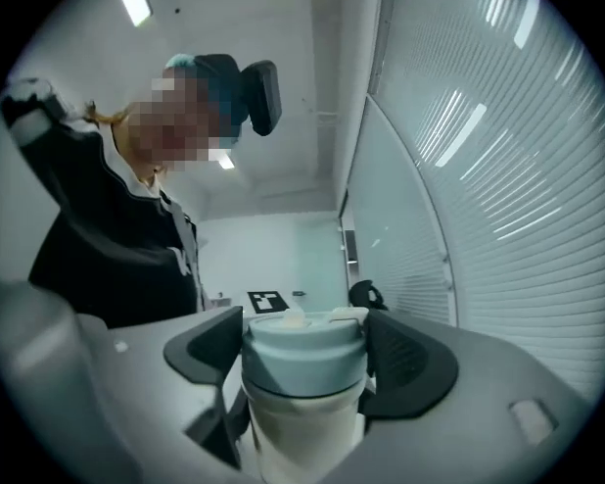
<question>Pick the farther one: the spot at (297, 184) or the spot at (351, 171).</question>
<answer>The spot at (297, 184).</answer>
<question>I want to know how far the spot at (420, 249) is from the spot at (393, 220).</question>
<answer>~0.9 feet.</answer>
<question>The spot at (295, 272) — depth?</question>
<answer>~7.9 feet.</answer>
<question>Verify: the spot at (305, 152) has smaller depth from the camera than the spot at (420, 249). (yes/no)</question>
<answer>No.</answer>
<question>i need the depth for the spot at (393, 220)</question>
<answer>~2.5 feet.</answer>
<question>Camera-to-spot at (297, 140) range?</question>
<answer>~7.4 feet.</answer>
<question>Find the distance between the spot at (297, 184) and the spot at (295, 272).</question>
<answer>~6.0 feet.</answer>
